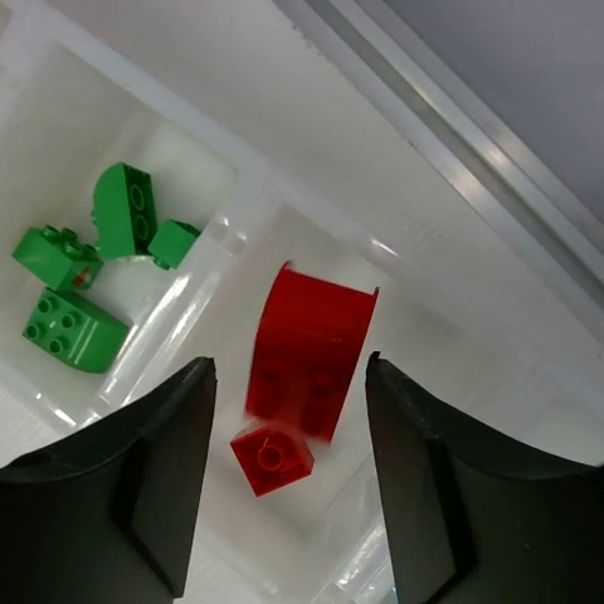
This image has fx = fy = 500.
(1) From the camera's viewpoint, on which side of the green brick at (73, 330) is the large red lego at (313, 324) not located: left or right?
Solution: Left.
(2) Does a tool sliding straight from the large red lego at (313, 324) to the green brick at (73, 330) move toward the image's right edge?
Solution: No.
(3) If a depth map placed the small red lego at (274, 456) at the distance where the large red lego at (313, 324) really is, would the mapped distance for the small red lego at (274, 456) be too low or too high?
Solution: Too low.
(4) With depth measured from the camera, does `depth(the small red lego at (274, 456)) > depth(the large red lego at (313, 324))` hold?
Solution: Yes.
